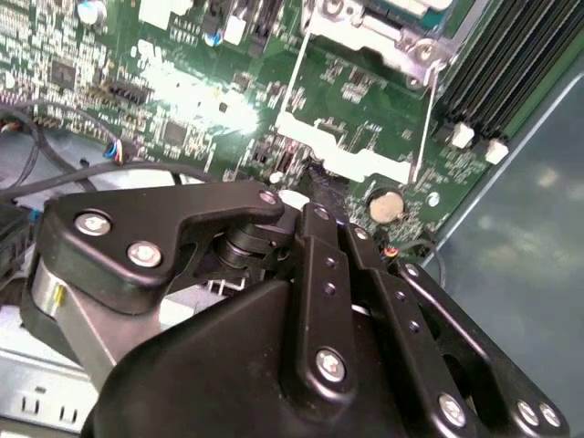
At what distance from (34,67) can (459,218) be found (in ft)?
0.778

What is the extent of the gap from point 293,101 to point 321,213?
80 mm

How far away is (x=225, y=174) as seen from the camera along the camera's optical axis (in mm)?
204

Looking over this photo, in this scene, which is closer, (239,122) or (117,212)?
(117,212)

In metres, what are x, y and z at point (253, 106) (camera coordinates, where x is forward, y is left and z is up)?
(0.182, 0.019, 0.056)

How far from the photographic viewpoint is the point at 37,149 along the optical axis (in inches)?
7.48

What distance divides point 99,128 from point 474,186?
0.207 m

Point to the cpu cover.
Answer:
(351, 158)

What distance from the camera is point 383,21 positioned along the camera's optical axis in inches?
6.16

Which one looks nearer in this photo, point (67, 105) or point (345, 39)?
point (345, 39)

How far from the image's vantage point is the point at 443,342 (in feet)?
0.342

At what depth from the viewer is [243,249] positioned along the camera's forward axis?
11.0cm

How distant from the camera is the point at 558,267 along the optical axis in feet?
0.703

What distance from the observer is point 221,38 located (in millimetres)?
164

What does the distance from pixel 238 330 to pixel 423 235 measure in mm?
177

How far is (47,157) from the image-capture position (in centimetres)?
19.4

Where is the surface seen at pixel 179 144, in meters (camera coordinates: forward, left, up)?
(0.194, 0.060, 0.039)

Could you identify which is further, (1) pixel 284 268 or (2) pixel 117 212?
(1) pixel 284 268
